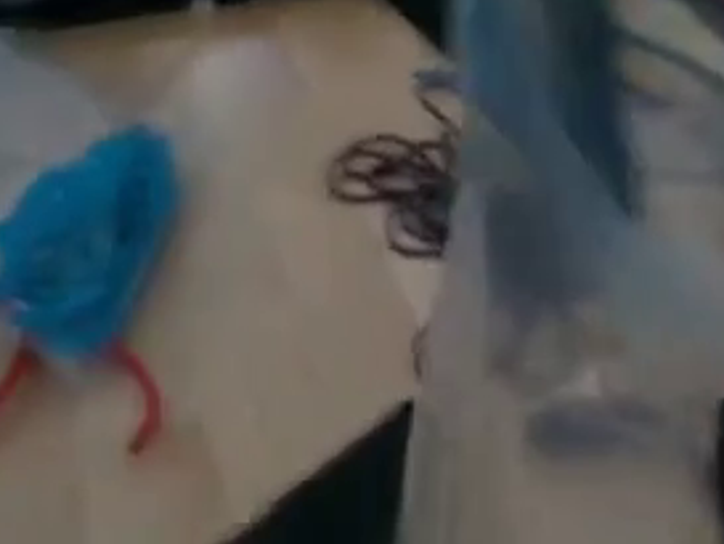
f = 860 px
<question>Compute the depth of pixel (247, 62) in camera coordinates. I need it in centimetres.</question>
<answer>48.9 centimetres</answer>
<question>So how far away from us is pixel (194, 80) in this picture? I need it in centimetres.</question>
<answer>47.8 centimetres</answer>
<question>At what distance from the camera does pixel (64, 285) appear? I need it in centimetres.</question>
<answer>33.7 centimetres</answer>
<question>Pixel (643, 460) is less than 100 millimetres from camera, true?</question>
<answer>No</answer>
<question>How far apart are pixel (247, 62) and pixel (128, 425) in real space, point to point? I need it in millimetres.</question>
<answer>239 millimetres</answer>
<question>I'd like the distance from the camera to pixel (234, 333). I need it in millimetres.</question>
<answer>350 millimetres</answer>
